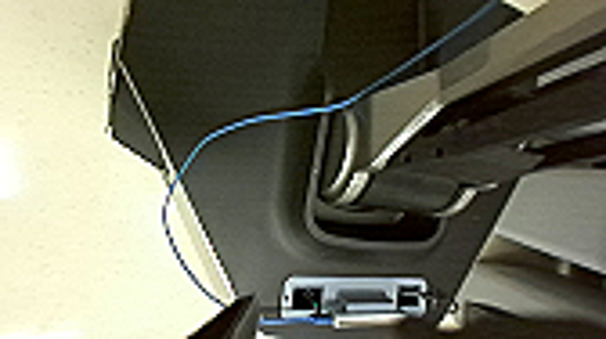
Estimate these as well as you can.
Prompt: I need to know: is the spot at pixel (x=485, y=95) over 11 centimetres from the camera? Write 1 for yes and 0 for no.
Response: 1

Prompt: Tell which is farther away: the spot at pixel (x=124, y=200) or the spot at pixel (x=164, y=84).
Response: the spot at pixel (x=124, y=200)

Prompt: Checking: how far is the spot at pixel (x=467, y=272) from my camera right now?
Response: 51.3 centimetres

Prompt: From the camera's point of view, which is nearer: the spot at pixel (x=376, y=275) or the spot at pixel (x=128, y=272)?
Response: the spot at pixel (x=376, y=275)

